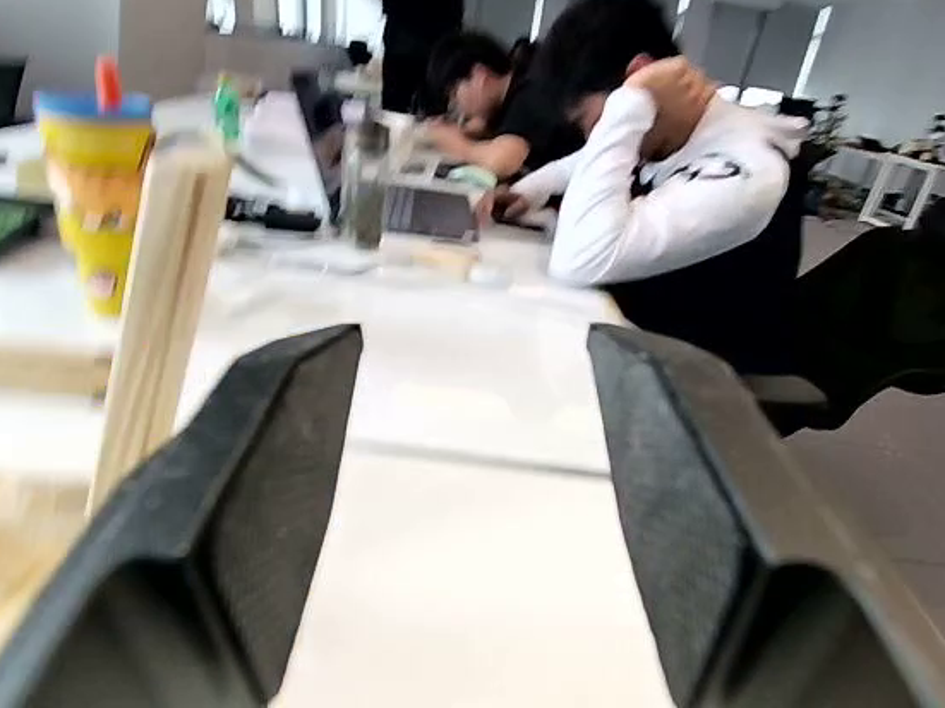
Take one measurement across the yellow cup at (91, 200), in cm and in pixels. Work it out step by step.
Real size: about 17.9 cm
Opposite edges: (87, 302), (95, 101)
Size in the image = sqrt((95 - 87)^2 + (302 - 101)^2) = 201 px
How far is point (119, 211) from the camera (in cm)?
44.2
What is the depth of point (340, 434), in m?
0.09
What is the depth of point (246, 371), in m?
0.07
